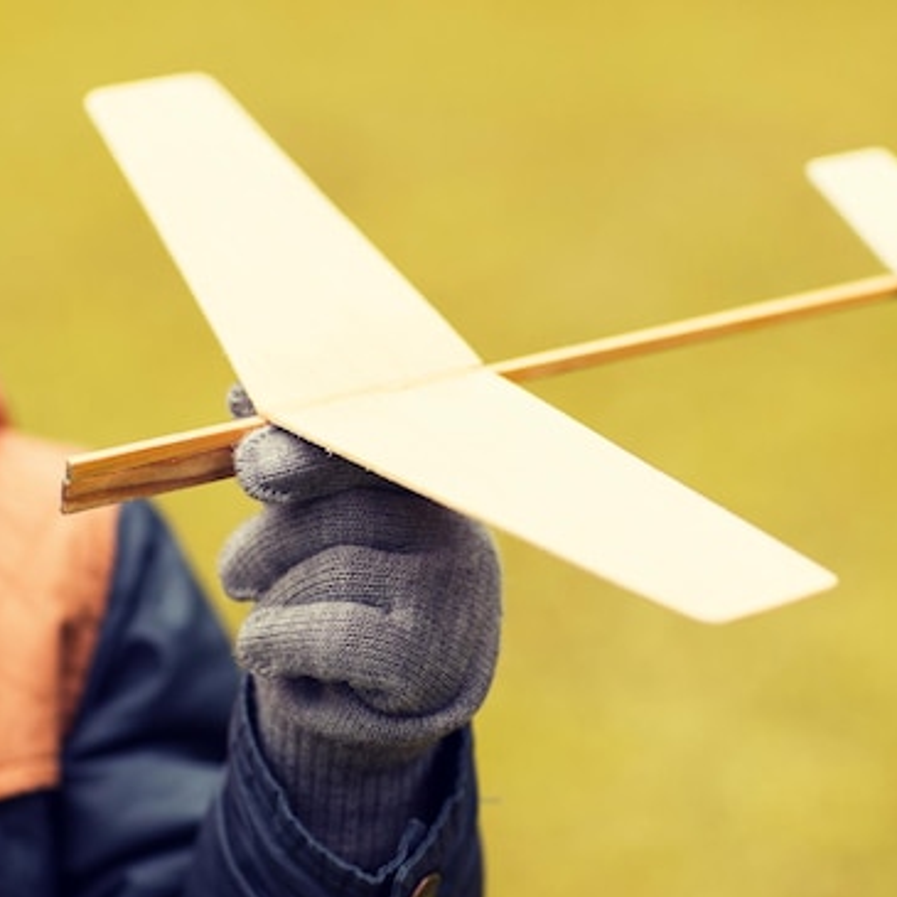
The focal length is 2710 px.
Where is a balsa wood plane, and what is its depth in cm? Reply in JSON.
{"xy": [475, 414], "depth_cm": 70.1}
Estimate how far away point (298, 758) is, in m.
0.748
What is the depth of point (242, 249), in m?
0.749
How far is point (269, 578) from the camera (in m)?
0.729
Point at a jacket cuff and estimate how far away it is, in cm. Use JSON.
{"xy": [340, 883], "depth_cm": 74.8}
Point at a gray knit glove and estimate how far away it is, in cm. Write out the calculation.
Location: (357, 637)
Endpoints: (323, 450), (391, 853)
Span in pixels = √((391 − 323)² + (853 − 450)²) = 409 px
Actual span ≈ 10.8 cm
Distance from the camera = focal length × actual span ÷ span in pixels = 2710 × 10.8 ÷ 409 = 71.6 cm
